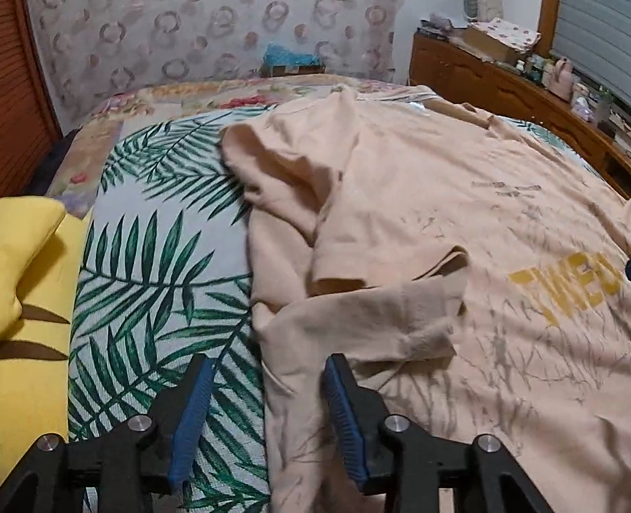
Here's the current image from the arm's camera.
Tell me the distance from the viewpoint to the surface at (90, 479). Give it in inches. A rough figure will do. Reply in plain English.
Looks like 2 in.
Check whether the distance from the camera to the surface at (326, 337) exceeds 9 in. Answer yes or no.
no
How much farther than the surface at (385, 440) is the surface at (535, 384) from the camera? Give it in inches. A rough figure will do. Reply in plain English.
The gap is 2 in.
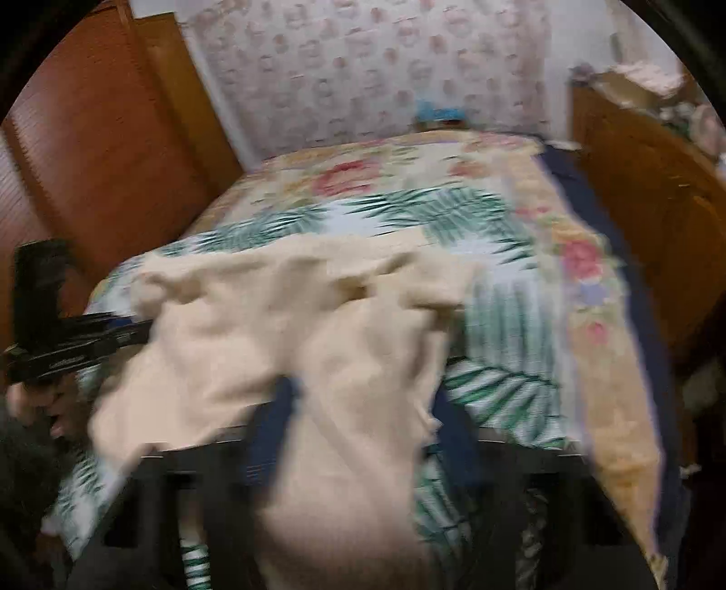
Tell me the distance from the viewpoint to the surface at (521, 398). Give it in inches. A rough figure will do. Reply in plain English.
Looks like 5 in.
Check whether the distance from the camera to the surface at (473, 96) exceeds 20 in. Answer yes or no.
yes
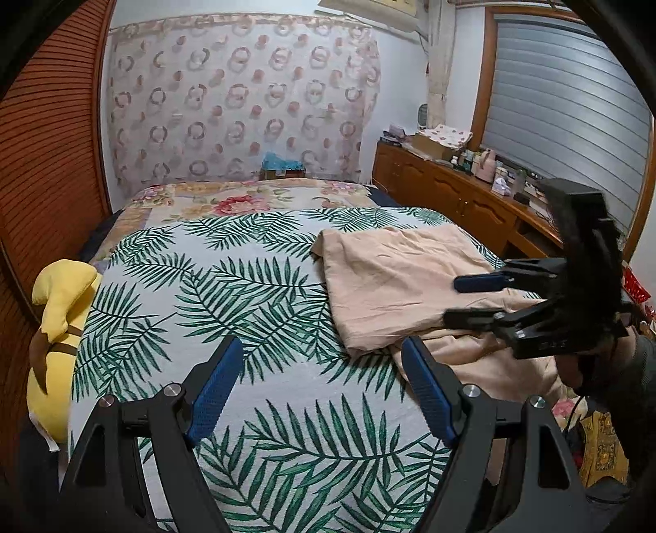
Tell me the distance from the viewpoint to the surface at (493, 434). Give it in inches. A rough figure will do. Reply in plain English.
Looks like 2 in.
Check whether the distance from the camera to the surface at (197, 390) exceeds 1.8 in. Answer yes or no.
yes
